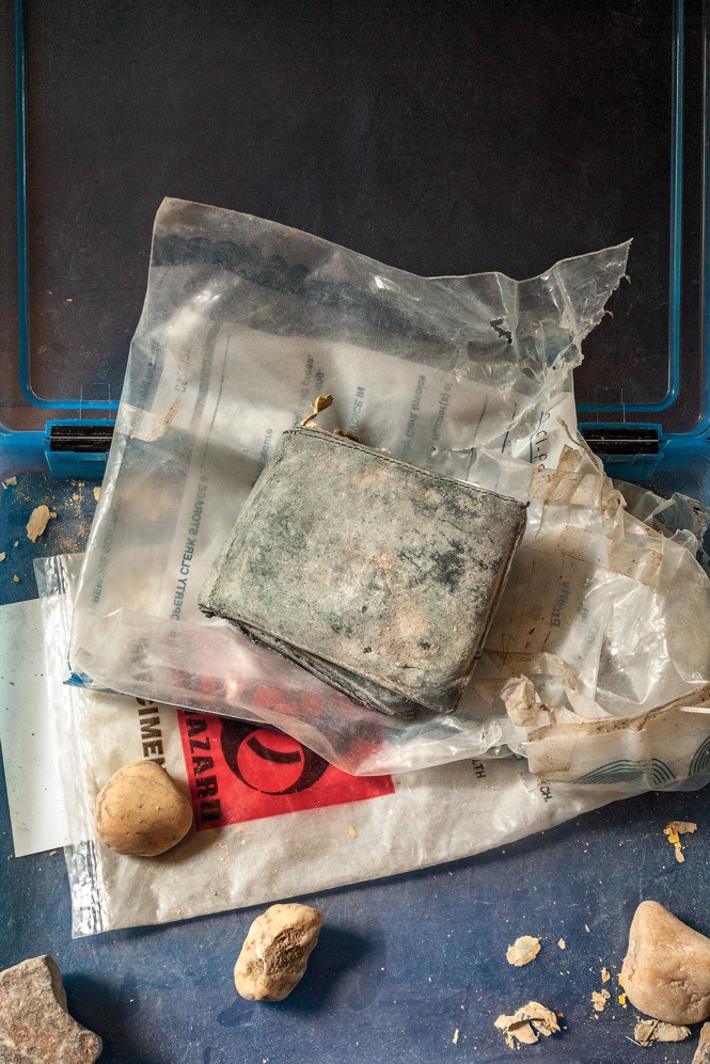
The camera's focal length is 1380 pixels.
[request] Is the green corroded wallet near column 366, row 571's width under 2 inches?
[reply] No
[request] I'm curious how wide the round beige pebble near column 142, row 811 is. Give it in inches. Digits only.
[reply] 1.5
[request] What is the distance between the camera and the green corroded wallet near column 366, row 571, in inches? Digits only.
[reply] 20.9
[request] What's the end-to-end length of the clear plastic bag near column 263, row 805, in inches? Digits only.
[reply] 9.3
